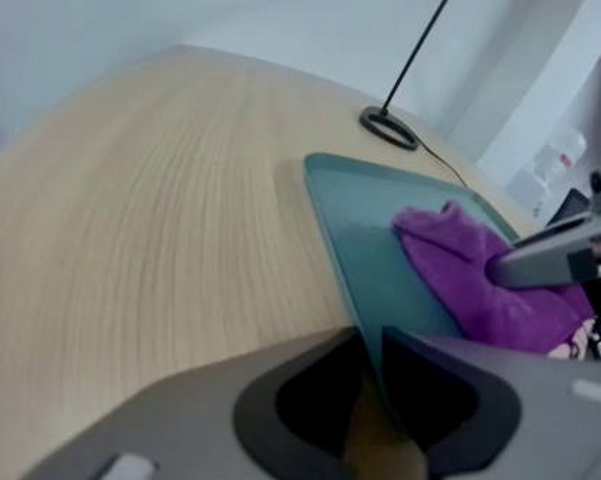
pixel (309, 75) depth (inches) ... 23.1
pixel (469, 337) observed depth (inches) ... 4.8
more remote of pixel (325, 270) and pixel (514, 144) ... pixel (514, 144)
